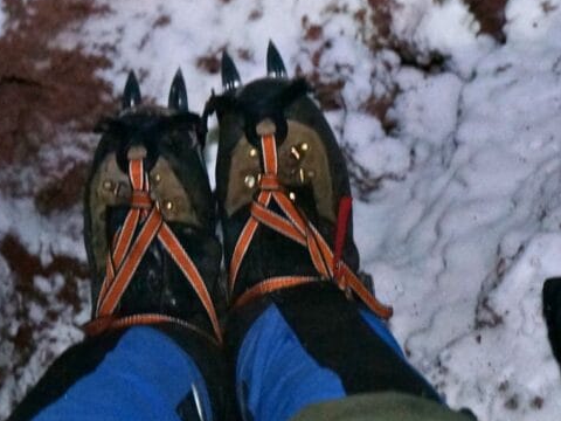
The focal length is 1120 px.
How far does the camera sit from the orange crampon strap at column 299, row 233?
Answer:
35.8 in
